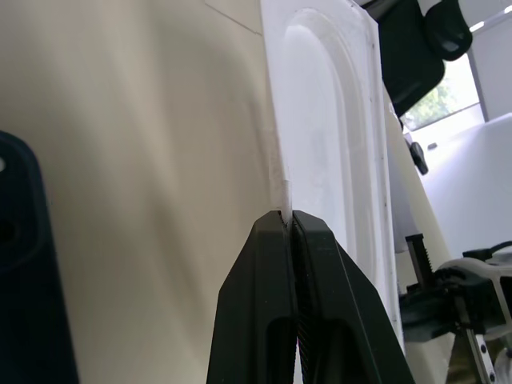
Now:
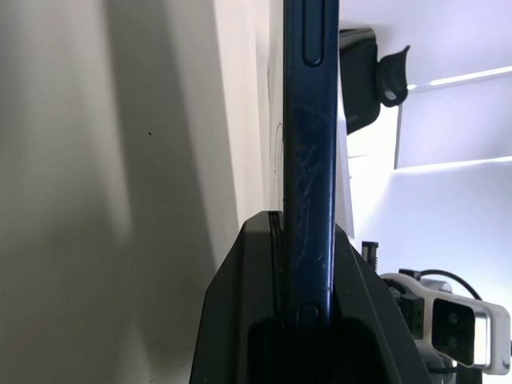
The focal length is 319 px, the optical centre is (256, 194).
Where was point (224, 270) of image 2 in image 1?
on the gripper
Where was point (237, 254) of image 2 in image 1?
on the gripper
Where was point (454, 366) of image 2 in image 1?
out of view
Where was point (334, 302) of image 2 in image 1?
on the gripper
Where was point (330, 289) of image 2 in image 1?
on the gripper
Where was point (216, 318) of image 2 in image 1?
on the gripper
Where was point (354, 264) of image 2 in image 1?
on the gripper
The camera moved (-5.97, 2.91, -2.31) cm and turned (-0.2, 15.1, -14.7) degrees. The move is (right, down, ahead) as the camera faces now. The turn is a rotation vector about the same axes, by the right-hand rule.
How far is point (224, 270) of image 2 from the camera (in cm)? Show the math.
Same point in image 1: it moves with the camera, so can't triangulate
Depth by eye ~ 7.0 cm
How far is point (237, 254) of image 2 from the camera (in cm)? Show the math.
Same point in image 1: it moves with the camera, so can't triangulate
Depth by eye ~ 7.4 cm
